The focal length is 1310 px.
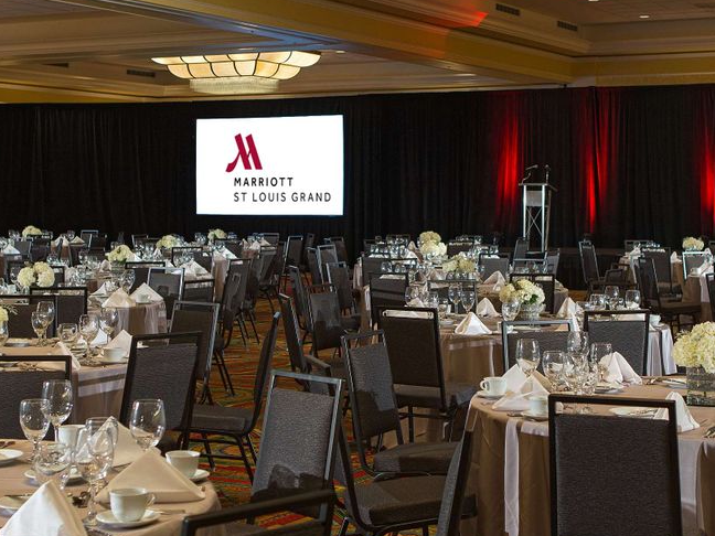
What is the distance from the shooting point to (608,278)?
12.2 m

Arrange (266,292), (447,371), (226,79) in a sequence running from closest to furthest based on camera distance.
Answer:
1. (447,371)
2. (266,292)
3. (226,79)

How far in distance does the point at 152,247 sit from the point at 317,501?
15.6 meters

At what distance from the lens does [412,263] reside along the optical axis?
1286 cm

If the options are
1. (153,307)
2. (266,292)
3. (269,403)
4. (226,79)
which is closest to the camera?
(269,403)

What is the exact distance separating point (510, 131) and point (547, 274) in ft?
37.3

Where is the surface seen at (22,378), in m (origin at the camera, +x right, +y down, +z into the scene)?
(-1.17, 0.39, 4.73)

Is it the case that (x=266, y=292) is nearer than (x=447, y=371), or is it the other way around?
(x=447, y=371)

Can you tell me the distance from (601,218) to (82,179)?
9.89 m

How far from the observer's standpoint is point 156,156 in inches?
963

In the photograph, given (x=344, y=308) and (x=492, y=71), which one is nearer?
(x=344, y=308)

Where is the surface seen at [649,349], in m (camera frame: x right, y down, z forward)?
(1.66, 0.46, 7.38)

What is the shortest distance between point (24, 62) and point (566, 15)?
24.6 feet

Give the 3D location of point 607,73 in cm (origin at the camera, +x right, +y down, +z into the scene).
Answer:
(383, -299, 1991)

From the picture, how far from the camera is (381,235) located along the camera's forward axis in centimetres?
2249

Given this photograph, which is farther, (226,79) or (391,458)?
(226,79)

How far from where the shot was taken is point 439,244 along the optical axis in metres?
14.5

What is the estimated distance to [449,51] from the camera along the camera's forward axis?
641 inches

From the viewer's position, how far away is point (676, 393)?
4822mm

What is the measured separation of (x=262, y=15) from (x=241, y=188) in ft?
37.2

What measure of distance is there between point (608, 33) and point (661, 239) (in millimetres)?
3237

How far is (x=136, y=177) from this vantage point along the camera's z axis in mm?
24554

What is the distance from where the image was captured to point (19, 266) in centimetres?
1331
